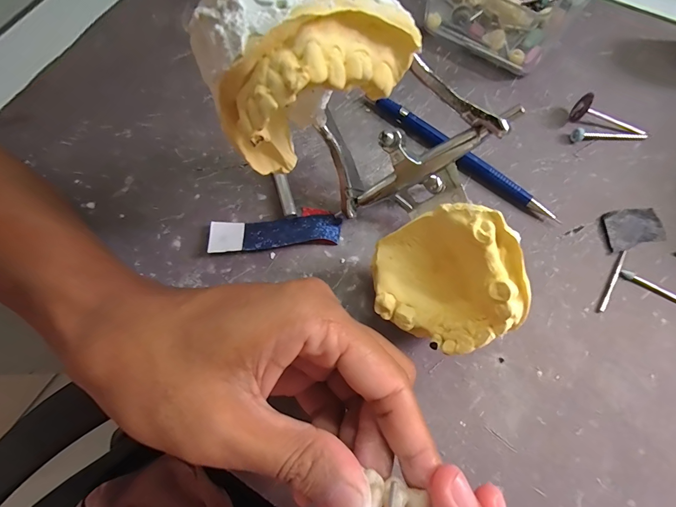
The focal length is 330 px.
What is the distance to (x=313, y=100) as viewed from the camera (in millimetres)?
122

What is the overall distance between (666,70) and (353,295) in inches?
10.44

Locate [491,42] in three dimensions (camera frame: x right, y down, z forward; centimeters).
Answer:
(10.4, -14.4, 22.4)

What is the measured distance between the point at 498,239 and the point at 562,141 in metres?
0.128

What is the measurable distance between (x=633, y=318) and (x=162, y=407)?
224 mm

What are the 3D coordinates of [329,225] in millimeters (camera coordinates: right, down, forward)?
(-5, -16, 189)

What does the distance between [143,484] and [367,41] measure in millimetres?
479

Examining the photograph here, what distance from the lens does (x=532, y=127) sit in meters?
0.213

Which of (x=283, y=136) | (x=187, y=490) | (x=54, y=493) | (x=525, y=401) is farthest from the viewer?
(x=54, y=493)

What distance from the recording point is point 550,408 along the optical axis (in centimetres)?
16.3

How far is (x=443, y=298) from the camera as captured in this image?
155 mm

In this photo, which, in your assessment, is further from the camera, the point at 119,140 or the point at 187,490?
the point at 187,490

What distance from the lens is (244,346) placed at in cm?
11.0

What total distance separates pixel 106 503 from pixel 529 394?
0.452 meters

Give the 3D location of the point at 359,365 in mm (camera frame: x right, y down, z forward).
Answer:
(8, 39, 116)

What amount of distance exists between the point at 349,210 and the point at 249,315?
90 mm

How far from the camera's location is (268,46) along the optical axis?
3.50 inches

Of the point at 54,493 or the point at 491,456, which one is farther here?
the point at 54,493

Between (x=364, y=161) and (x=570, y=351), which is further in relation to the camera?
(x=364, y=161)

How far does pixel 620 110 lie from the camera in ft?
0.710

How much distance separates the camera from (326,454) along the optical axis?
0.357ft

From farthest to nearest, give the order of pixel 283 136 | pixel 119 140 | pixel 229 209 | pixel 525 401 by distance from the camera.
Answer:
pixel 119 140 > pixel 229 209 > pixel 525 401 > pixel 283 136

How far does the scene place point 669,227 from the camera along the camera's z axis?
189mm
